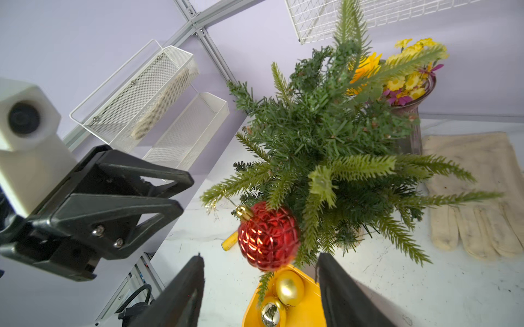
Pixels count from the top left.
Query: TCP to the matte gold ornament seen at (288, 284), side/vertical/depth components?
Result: 5.8 cm to the right, 28.5 cm down and 16.5 cm forward in the gripper frame.
